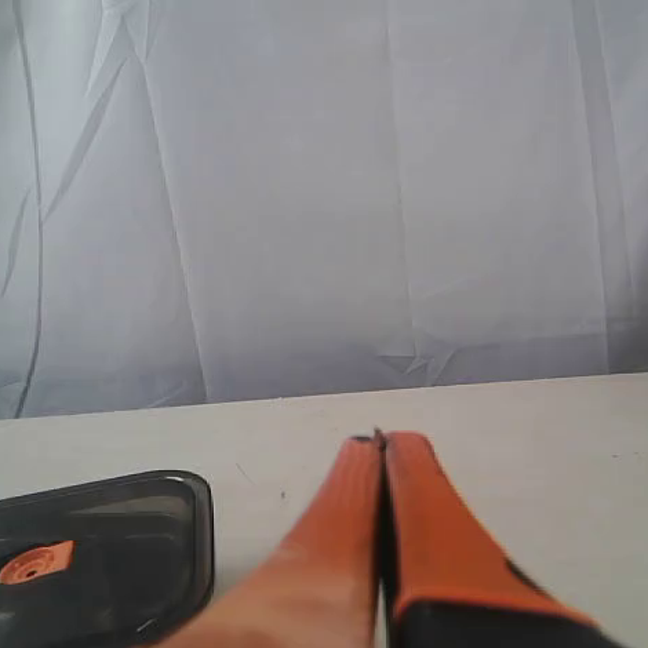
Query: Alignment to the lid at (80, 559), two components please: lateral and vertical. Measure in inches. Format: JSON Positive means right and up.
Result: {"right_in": -6.6, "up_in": -7.6}
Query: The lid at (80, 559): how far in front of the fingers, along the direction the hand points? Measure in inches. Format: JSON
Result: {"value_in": 8.2}
